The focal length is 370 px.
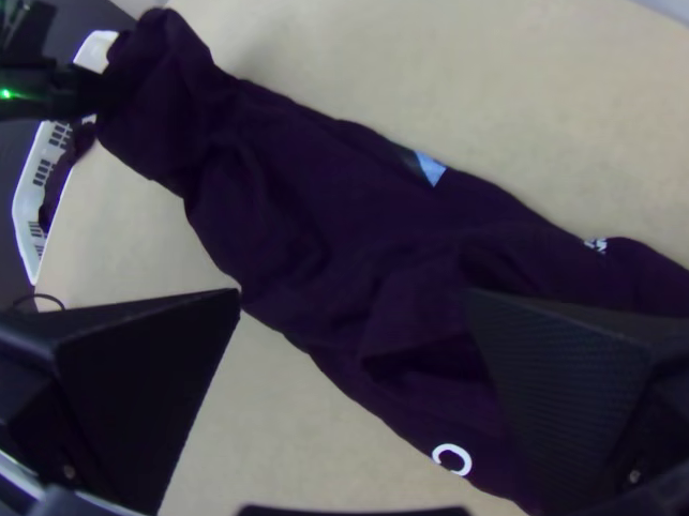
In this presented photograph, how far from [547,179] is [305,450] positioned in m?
0.28

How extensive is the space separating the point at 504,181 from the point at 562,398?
21.1cm

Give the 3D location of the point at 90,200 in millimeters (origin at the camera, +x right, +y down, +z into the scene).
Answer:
(-402, -75, 476)

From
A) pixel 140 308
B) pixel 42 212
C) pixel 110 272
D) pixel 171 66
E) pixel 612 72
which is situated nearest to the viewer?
pixel 140 308

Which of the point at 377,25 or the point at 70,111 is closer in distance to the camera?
the point at 70,111

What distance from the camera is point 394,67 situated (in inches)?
11.30

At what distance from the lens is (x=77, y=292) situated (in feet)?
1.51

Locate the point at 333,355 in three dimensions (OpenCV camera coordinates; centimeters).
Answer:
(-0.8, 7.0, 25.7)

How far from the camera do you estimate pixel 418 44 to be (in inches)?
11.03

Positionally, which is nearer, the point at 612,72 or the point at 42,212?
the point at 612,72

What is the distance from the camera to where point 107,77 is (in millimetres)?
258

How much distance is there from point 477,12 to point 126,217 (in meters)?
0.47

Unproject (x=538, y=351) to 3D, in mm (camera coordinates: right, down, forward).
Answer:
(41, 22, 70)

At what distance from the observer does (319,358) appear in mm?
264

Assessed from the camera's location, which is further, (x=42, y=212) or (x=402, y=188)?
(x=42, y=212)

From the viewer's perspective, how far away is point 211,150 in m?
0.32

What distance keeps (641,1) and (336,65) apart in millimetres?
339

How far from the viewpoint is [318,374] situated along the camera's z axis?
28.4 cm

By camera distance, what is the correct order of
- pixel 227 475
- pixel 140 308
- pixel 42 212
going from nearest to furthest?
pixel 140 308, pixel 227 475, pixel 42 212

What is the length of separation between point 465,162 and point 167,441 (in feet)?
0.83

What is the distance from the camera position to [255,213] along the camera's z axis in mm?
294

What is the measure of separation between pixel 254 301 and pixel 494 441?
20.4cm

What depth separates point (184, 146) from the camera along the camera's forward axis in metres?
0.31
